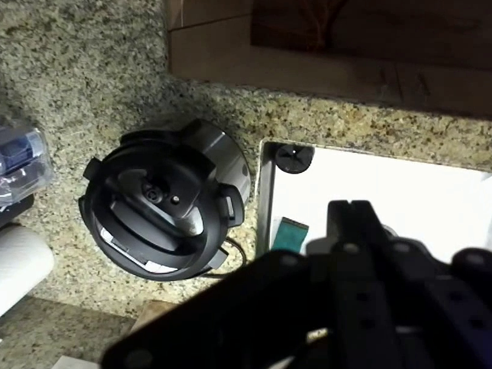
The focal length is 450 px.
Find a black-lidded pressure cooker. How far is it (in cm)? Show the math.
Location: (162, 201)
Opposite edges: (152, 129), (181, 279)
Apparent size = sqrt((181 - 152)^2 + (279 - 129)^2) = 153 px
Physical size ≈ 23.7 cm
Depth = focal length * physical size / apparent size = 450 * 23.7 / 153 = 69.7 cm
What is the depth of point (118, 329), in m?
1.07
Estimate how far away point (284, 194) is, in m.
0.98
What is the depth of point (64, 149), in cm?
94.9
